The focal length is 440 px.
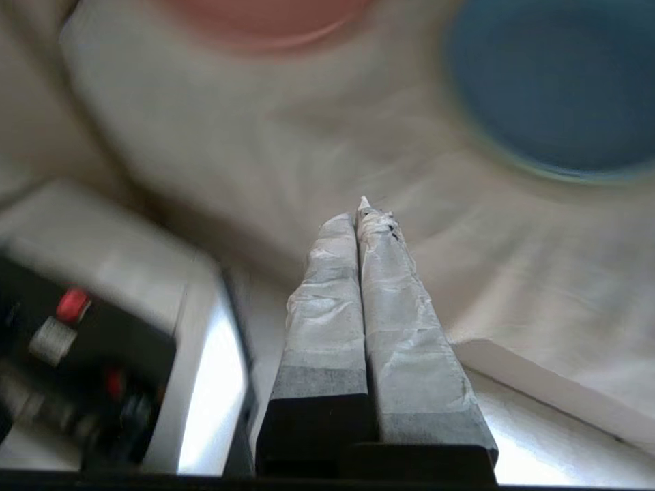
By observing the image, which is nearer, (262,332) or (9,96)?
(9,96)

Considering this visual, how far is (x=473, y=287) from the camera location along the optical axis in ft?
1.25

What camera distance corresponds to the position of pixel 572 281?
332 mm

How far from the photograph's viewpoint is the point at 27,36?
340 mm

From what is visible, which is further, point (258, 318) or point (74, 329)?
point (258, 318)

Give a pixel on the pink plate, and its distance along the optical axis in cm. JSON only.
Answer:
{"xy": [270, 21], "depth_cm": 35.3}

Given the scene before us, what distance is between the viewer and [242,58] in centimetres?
34.0

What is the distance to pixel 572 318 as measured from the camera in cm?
36.3

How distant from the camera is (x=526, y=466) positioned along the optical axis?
0.69 metres

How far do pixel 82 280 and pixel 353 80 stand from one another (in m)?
0.40

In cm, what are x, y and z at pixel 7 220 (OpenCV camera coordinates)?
(-40.1, -3.1, 53.8)

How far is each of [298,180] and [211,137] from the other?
86mm

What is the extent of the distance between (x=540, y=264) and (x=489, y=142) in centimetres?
10.1

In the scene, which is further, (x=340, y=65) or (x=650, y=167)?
(x=340, y=65)

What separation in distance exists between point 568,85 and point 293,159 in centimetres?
21.9

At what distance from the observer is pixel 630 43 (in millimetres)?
342

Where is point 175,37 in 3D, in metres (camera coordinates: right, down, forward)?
(-0.119, -0.162, 0.338)

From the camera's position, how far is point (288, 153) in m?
0.35
